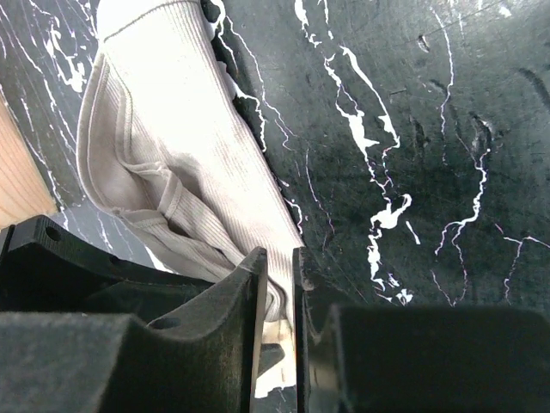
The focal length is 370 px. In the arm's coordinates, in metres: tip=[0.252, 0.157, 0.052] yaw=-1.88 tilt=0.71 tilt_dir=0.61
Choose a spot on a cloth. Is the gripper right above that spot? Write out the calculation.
Cloth: at (176, 174)
Going straight down, the gripper lands at: (327, 215)
Offset right in the image ~ -0.095 m
Offset up in the image ~ 0.004 m
Image right, in the arm's axes = (cos(yaw), sin(yaw)) = (cos(-1.88), sin(-1.88)) = (-0.304, -0.953)
Image up, in the arm's axes = (-sin(yaw), cos(yaw)) = (0.953, -0.304)
Move = offset right * image right + offset up * image up = -0.095 * (-0.304, -0.953) + 0.004 * (0.953, -0.304) = (0.033, 0.089) m
Goal = tip + move = (0.252, 0.157) + (0.033, 0.089) = (0.285, 0.246) m
Distance to move = sqrt(0.033**2 + 0.089**2) = 0.095 m
Lined up (within 0.02 m)? 0.095 >= 0.02, so no
